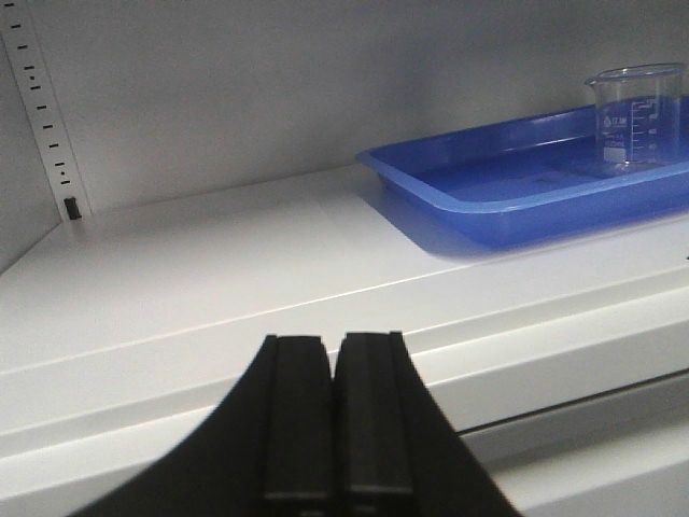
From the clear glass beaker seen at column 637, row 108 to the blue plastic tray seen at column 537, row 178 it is 8.6cm.
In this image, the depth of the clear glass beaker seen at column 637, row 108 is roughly 40.7cm.
